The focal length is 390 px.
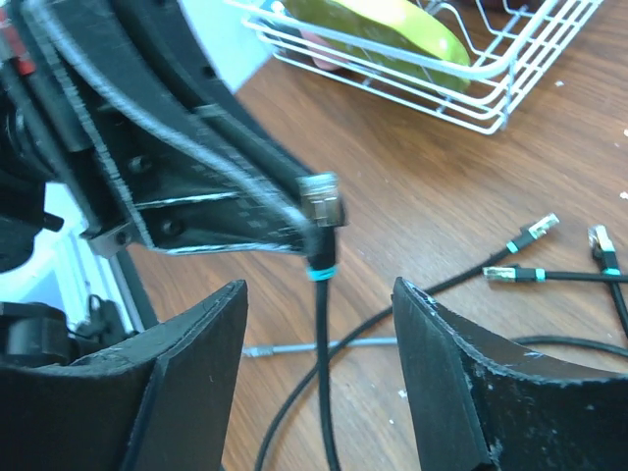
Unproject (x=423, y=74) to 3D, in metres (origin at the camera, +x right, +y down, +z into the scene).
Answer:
(0.091, -0.151, 0.345)

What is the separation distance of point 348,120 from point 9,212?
0.361 metres

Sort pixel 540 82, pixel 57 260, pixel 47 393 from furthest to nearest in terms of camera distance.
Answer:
pixel 57 260, pixel 540 82, pixel 47 393

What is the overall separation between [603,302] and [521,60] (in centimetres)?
25.2

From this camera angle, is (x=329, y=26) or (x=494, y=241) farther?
(x=329, y=26)

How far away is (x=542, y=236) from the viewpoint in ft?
1.069

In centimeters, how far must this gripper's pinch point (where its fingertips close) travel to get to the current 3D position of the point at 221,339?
5.1

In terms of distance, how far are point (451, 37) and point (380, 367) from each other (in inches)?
10.89

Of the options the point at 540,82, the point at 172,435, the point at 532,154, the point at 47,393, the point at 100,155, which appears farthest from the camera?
the point at 540,82

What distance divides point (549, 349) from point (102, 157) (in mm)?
315

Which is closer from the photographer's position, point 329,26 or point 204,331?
point 204,331

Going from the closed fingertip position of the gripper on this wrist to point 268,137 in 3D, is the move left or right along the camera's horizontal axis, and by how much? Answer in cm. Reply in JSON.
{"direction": "left", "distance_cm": 2.0}

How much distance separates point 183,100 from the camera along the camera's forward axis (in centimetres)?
14.9

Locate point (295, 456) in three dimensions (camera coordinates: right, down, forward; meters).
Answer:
(-0.023, 0.190, 0.338)

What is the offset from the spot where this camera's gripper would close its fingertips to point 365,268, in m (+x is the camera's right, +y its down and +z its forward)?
(0.045, 0.009, 0.235)

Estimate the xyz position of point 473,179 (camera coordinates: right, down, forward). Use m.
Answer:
(0.147, -0.061, 0.374)

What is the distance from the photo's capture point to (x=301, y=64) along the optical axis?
550mm

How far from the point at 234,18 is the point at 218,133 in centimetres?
50.7

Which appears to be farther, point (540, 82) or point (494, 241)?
point (540, 82)

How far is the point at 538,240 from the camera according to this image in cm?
32.6

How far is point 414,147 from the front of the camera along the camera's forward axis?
41.8 cm

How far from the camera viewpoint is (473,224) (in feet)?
1.167

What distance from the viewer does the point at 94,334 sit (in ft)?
1.600

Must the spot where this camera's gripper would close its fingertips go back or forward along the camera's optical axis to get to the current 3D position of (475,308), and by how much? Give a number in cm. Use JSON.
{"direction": "forward", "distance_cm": 17.6}

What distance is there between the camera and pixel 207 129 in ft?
0.466

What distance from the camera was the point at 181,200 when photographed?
0.156 meters

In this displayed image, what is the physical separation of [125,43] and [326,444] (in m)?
0.316
